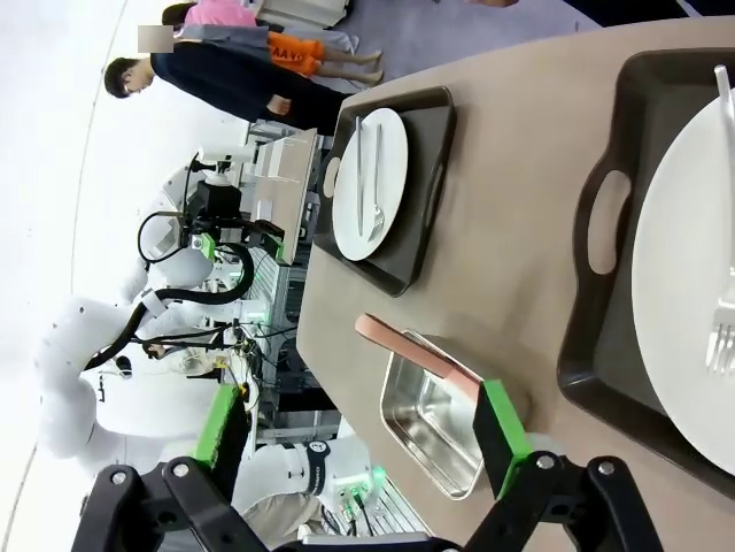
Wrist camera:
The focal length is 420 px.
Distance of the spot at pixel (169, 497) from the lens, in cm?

~9.7 cm

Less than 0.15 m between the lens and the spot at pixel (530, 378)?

Nope

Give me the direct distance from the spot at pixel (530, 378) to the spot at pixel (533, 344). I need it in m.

~0.033 m

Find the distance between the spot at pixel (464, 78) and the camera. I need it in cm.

~49.3 cm

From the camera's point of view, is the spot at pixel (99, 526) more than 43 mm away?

Yep

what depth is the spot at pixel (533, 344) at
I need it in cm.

~37.0 cm

